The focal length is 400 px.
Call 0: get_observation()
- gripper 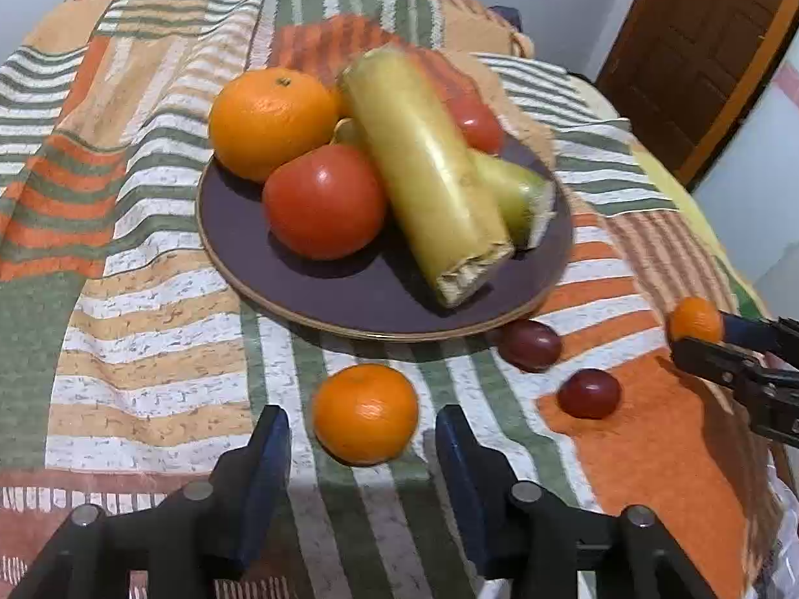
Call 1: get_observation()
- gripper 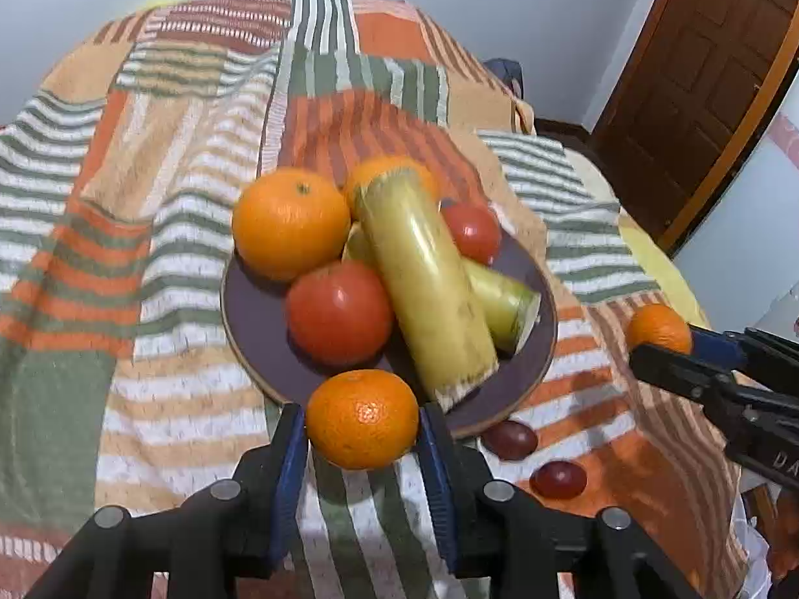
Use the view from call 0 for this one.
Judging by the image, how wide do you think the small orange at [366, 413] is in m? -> 0.034
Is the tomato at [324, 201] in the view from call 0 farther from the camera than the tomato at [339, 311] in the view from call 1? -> no
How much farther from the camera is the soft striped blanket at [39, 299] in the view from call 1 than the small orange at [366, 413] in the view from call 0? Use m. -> 0.057
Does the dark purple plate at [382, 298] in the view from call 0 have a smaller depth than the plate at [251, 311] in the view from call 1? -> yes
